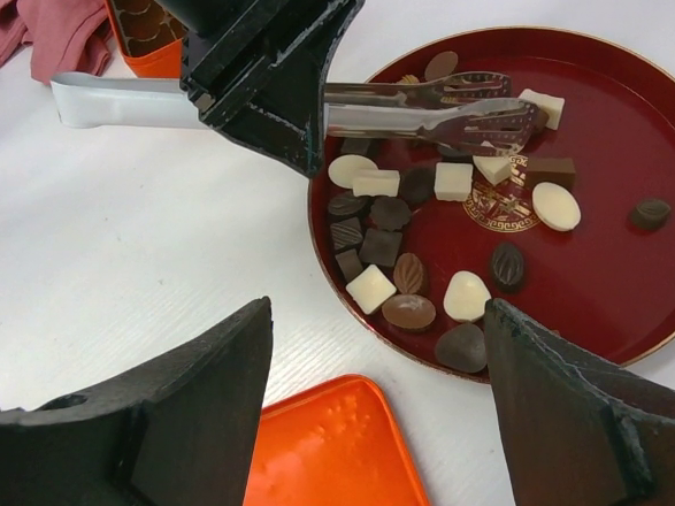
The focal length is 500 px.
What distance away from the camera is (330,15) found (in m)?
0.228

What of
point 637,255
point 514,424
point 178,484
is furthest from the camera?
point 637,255

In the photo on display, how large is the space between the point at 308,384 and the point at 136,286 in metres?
0.172

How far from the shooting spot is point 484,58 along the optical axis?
0.427m

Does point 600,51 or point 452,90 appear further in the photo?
point 600,51

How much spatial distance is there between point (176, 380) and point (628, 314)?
31.4 cm

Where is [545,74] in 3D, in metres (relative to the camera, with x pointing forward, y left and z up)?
(0.408, -0.178, 0.153)

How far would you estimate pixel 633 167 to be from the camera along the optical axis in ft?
1.161

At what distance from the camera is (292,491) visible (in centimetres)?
31.9

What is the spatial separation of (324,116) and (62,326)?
28.7 centimetres

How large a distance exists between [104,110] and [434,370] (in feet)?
0.818

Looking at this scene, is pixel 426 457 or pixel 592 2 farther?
pixel 592 2

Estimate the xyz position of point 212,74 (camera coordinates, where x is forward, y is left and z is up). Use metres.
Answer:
(0.242, 0.059, 0.085)

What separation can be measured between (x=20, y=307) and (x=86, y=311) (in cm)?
6.5

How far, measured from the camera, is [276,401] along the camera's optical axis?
0.342 meters

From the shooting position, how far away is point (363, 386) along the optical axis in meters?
0.336

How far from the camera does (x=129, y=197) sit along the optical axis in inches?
18.24

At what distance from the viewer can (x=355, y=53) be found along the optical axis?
47.5 cm

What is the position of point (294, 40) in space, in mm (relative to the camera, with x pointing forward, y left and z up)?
(236, 19, 100)

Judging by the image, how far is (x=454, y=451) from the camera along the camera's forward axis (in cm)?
30.8

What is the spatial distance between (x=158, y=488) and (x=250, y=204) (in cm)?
36.3

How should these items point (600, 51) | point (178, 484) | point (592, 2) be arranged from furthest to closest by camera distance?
point (592, 2), point (600, 51), point (178, 484)

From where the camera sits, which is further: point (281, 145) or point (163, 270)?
point (163, 270)
